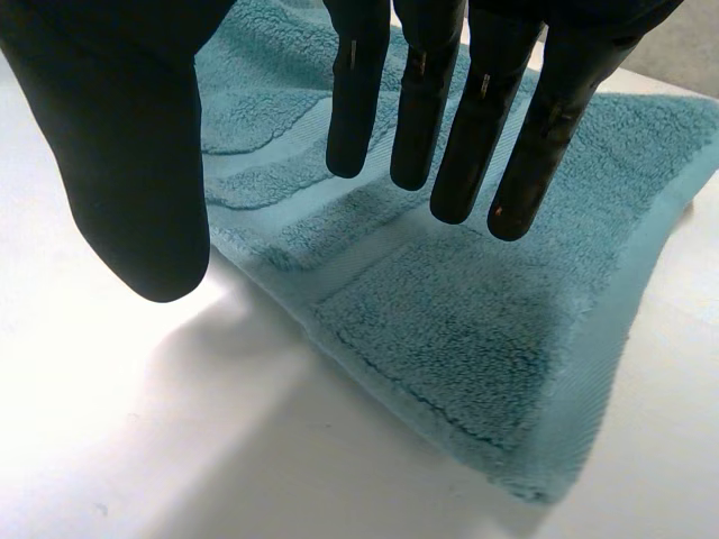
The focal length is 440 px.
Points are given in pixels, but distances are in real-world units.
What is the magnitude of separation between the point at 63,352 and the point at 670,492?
8.47 inches

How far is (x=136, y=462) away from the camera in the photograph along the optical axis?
13.7 cm

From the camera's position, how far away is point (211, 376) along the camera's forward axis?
157 mm

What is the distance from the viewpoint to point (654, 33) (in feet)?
1.852

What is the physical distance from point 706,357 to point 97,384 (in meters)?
0.236

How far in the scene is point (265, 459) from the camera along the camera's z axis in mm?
142

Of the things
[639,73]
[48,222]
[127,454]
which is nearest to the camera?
[127,454]

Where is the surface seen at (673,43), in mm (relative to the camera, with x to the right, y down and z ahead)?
(405, -284, 559)

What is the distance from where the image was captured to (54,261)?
180 mm

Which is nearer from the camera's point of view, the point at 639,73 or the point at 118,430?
the point at 118,430

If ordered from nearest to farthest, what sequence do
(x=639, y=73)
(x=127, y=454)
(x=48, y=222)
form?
(x=127, y=454) → (x=48, y=222) → (x=639, y=73)

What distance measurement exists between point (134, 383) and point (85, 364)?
0.064ft

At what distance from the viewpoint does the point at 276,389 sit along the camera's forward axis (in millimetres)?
156

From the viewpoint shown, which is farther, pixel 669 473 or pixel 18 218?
pixel 18 218

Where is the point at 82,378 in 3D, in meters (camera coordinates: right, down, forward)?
(-0.094, 0.039, 0.152)

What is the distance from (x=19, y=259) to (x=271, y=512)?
14.4cm

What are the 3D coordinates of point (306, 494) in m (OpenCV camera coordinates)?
(-0.015, 0.071, 0.137)

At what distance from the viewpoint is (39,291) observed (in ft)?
0.561

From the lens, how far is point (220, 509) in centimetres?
13.2

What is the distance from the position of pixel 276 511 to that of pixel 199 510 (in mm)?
23

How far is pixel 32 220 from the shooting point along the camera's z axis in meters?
0.193

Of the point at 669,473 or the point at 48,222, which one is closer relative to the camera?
the point at 669,473
